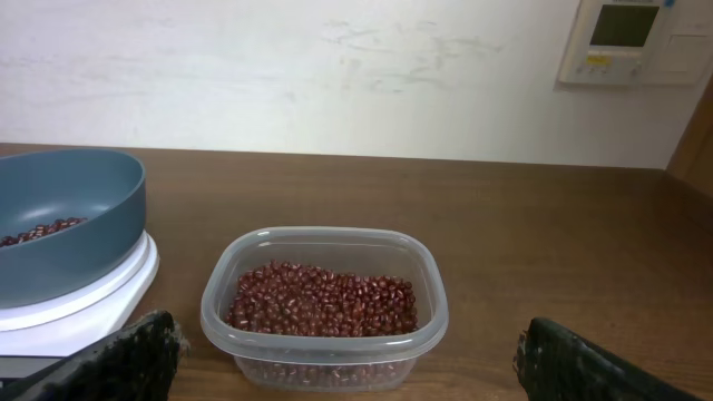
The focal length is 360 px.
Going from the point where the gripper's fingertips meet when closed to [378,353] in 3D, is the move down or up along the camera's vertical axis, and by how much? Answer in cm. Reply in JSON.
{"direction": "down", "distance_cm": 5.5}

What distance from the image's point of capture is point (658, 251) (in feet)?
1.384

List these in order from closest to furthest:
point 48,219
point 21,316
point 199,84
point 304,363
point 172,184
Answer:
point 304,363
point 21,316
point 48,219
point 172,184
point 199,84

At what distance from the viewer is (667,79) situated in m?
0.551

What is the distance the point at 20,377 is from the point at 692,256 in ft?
2.097

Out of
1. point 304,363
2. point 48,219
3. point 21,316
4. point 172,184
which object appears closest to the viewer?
point 304,363

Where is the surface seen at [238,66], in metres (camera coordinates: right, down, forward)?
(-0.175, -0.204, 0.551)

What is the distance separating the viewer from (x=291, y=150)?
2.038 ft

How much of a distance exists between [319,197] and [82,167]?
0.264 meters

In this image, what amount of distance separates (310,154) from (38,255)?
426mm

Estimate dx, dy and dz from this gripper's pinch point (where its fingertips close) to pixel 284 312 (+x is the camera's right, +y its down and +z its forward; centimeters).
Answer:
(-4.9, 4.6, 16.5)

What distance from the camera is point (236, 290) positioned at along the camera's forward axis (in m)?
0.267

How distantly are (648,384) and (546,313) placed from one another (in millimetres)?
307

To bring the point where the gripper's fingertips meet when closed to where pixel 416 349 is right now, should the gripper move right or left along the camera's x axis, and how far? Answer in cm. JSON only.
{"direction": "right", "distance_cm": 3.7}

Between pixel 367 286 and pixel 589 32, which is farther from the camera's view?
pixel 589 32

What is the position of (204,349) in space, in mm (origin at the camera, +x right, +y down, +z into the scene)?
(-117, 117, 282)

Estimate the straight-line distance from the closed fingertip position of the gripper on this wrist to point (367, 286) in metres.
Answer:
0.204

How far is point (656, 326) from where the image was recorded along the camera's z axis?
12.65 inches

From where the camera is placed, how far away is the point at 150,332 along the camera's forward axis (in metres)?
0.084

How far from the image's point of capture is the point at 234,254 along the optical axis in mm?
272

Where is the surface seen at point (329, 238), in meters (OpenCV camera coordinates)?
(-0.020, 0.032, 0.298)

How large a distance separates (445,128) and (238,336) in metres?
0.490

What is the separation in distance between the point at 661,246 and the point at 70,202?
0.658 meters

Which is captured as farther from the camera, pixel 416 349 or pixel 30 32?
pixel 30 32

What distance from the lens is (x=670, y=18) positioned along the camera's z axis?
506 mm

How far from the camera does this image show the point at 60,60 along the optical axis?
548mm

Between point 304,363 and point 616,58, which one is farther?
point 616,58
